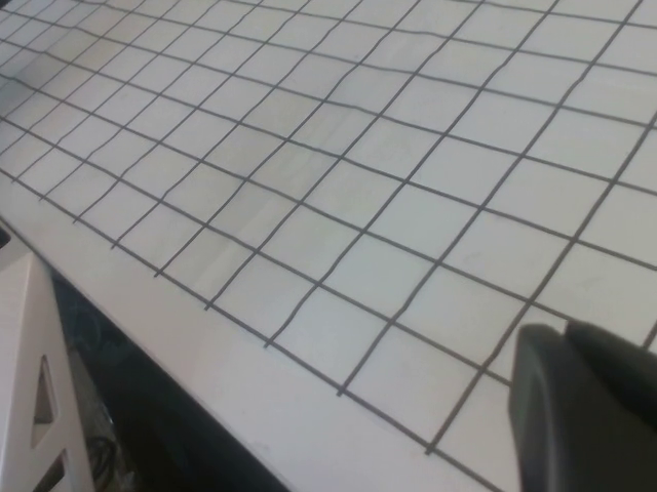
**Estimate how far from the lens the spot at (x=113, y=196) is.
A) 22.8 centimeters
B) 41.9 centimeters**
B

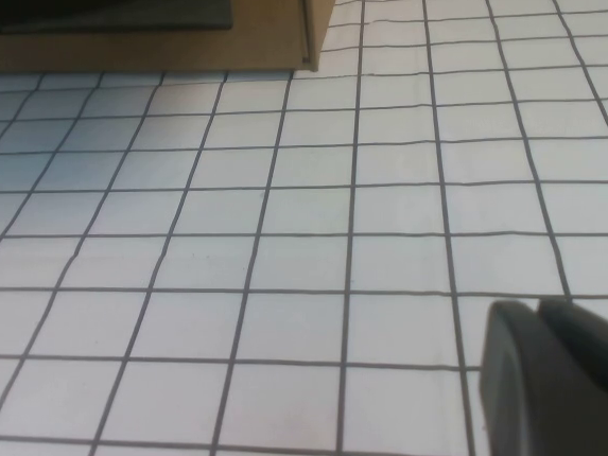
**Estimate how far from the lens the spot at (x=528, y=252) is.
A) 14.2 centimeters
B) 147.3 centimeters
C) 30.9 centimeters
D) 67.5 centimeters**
C

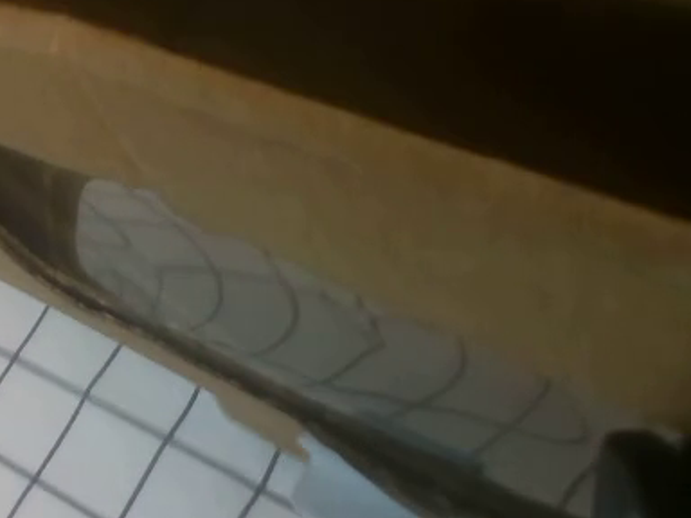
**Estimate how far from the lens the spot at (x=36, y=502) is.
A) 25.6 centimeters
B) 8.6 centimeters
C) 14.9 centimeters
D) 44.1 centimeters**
D

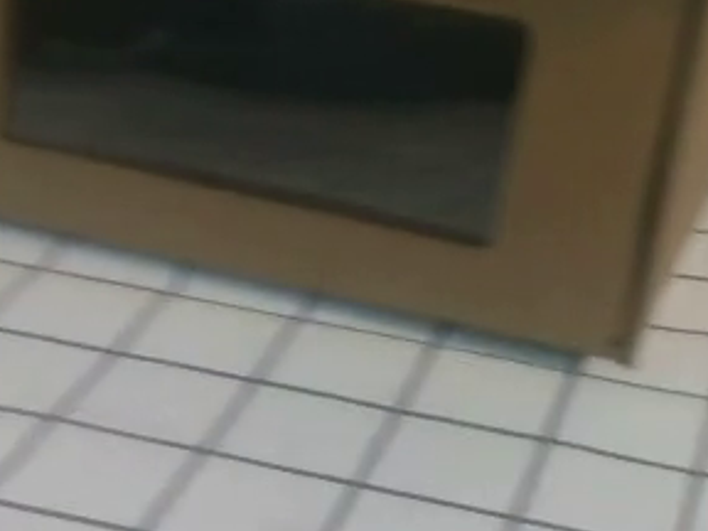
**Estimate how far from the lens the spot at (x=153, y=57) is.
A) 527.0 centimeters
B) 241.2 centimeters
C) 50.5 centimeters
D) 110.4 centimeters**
C

